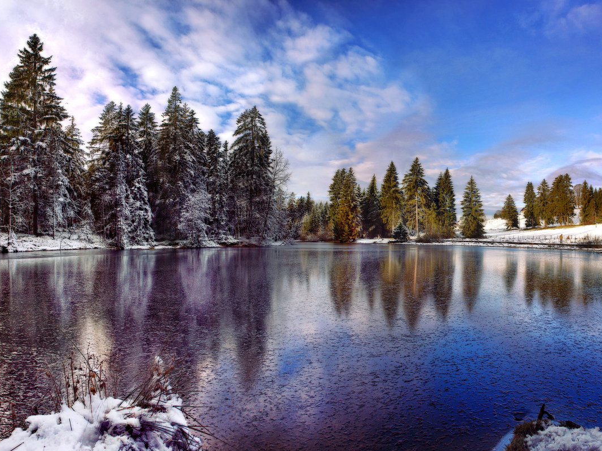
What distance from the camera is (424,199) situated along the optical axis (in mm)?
61241

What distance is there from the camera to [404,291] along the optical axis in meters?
10.6

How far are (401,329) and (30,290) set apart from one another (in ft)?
35.7

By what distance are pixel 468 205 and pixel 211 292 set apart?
208 ft

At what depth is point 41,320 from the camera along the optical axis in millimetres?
7010

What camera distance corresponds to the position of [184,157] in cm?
3844

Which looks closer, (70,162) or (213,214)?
(70,162)

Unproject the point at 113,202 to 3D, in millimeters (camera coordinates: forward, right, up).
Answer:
(36172, -20192, 2477)

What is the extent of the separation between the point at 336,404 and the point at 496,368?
2.54m

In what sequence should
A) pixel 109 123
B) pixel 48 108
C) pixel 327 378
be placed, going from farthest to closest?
pixel 109 123, pixel 48 108, pixel 327 378

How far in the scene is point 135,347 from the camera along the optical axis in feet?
17.9

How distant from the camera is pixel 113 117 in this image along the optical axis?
40.2 m

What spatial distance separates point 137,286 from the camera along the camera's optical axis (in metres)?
11.3

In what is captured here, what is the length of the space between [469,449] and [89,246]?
40.0m

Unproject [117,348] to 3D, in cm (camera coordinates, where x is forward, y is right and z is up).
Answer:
(540, -294, -197)

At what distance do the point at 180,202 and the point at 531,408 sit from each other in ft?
127

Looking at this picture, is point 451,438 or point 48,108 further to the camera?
point 48,108

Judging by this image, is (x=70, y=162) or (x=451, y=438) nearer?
(x=451, y=438)

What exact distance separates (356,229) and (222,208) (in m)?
27.6

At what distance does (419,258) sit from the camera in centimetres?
2425

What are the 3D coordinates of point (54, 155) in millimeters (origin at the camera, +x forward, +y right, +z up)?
(33319, -24355, 6970)

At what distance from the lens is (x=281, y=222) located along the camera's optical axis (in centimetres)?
4762

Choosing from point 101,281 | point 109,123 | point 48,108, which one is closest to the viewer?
point 101,281
